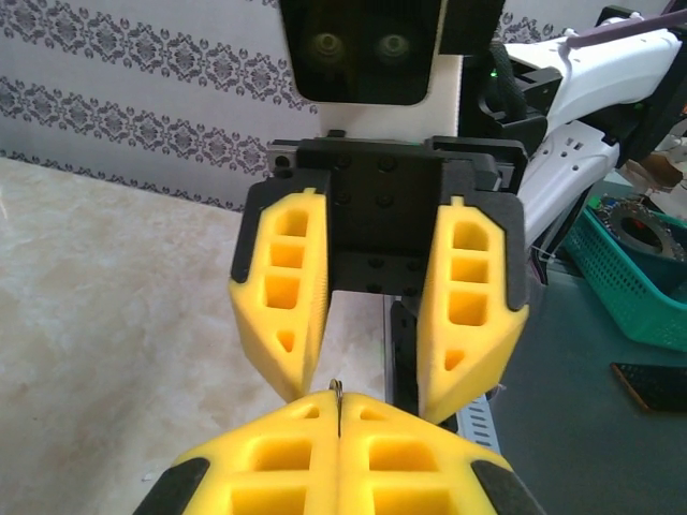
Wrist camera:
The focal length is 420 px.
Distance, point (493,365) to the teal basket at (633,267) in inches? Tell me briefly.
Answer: Somewhere around 27.2 in.
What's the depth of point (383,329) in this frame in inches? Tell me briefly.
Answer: Somewhere near 22.4 in.
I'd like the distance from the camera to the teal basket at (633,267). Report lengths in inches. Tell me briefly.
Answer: Maybe 25.9 in.
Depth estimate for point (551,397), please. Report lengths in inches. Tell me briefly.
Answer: 21.3 in, roughly.
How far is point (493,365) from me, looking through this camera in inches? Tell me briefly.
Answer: Around 4.5 in.
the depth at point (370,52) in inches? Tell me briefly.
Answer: I'd say 4.7 in.
